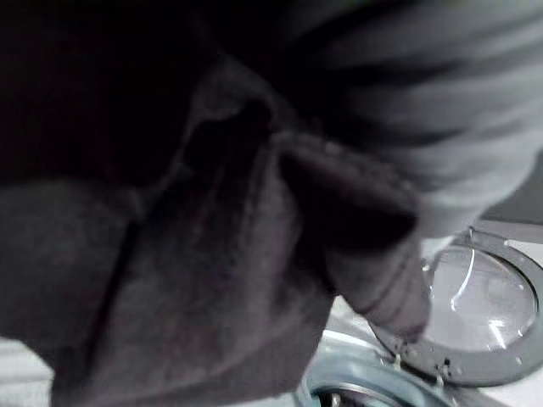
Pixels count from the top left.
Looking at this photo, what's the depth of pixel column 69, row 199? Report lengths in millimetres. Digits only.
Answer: 72
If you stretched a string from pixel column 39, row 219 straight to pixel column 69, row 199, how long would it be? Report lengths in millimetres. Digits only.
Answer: 8
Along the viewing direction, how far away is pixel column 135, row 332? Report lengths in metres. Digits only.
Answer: 0.049
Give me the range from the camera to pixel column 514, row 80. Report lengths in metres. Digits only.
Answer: 0.053
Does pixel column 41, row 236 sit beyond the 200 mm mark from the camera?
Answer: no
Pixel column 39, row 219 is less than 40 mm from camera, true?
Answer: no
